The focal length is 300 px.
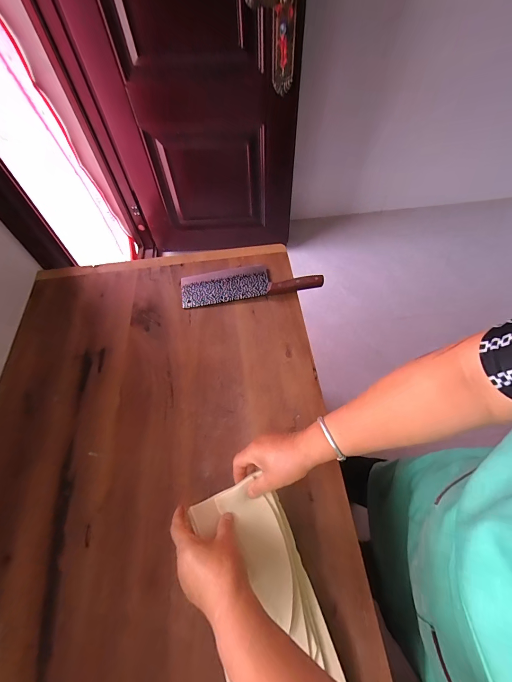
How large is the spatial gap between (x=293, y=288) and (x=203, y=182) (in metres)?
1.03

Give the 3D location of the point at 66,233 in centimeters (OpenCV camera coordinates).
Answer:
(-93.0, -52.8, 145.8)

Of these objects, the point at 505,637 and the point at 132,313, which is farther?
the point at 132,313

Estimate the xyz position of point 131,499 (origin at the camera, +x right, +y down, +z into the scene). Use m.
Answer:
(-0.189, 0.241, 0.450)

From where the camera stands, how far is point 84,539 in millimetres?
424

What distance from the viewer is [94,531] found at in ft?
1.41

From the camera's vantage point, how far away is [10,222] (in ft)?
2.06

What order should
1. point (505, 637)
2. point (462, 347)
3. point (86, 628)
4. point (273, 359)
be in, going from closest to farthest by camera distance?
point (505, 637) → point (462, 347) → point (86, 628) → point (273, 359)

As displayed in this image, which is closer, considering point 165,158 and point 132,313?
point 132,313

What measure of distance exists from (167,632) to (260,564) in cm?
14.3

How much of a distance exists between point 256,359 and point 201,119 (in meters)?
1.11

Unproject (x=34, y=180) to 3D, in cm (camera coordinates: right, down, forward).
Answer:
(-94.8, -68.7, 127.0)

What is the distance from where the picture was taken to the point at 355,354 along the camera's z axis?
1.41 metres

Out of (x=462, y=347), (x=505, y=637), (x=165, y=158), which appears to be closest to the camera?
(x=505, y=637)

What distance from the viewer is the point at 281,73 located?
3.337 feet

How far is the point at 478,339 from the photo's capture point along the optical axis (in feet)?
0.94

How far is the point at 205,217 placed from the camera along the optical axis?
1.54 m

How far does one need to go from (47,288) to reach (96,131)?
1.01 metres

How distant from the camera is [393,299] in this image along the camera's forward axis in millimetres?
1536

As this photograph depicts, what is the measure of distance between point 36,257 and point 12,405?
1.204 ft

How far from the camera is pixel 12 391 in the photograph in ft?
1.72

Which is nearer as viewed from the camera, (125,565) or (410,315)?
(125,565)
